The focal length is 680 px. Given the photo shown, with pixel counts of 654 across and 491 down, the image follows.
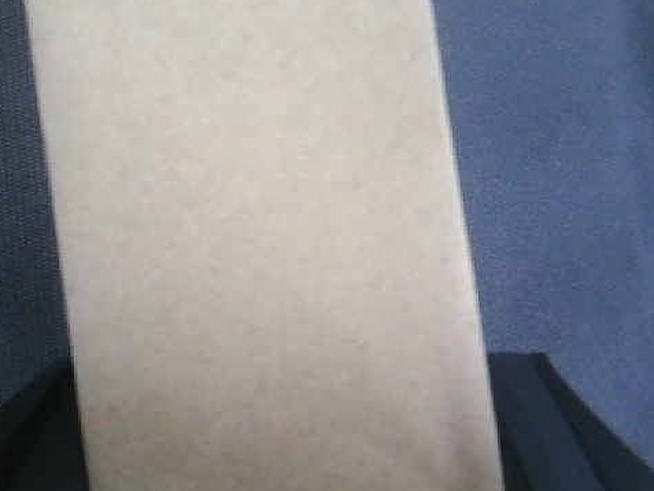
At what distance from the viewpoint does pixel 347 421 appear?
78mm

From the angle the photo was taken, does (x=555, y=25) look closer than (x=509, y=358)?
No

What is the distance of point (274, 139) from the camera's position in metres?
0.08

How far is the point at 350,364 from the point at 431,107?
0.104 feet

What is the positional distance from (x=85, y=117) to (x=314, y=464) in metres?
0.05

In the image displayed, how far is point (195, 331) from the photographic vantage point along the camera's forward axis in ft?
0.26

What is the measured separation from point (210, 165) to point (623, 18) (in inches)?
13.01

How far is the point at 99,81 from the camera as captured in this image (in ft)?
0.26

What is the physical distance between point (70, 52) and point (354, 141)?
3.6 centimetres

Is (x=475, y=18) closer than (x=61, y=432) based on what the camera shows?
No

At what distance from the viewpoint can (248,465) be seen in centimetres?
7.7

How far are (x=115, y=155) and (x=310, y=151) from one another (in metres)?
0.02

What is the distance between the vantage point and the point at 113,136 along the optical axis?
0.08 meters

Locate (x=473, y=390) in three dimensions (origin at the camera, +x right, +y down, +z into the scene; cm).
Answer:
(1.7, 1.6, 8.0)

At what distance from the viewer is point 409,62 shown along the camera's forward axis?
8.2 centimetres

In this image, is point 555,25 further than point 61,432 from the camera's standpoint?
Yes

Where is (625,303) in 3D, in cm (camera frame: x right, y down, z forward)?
(13.9, 2.7, 33.0)

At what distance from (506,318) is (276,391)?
0.33 meters

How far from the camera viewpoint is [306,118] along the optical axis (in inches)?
3.15

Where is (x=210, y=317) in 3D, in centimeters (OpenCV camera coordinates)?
(-1.3, 0.8, 7.8)

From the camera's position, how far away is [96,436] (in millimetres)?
79
